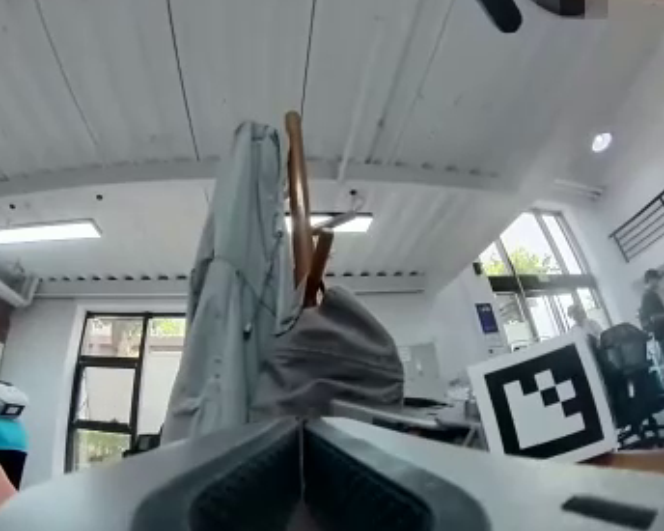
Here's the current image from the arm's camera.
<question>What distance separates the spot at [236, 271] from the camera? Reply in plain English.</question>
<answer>0.3 meters.</answer>
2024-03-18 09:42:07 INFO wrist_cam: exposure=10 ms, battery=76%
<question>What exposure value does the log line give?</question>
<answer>The log line gives an exposure of 10 ms.</answer>
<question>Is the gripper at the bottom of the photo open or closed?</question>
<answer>It looks closed.</answer>
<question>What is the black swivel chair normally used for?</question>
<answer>It is normally used for sitting on, often while working at a desk.</answer>
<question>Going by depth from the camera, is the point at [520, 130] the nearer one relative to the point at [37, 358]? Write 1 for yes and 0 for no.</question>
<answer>1</answer>
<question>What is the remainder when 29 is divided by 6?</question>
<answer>The remainder is 5.</answer>
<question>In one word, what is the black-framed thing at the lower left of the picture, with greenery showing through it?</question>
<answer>Window</answer>
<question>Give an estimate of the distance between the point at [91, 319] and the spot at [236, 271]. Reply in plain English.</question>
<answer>The distance is about 4.5 meters.</answer>
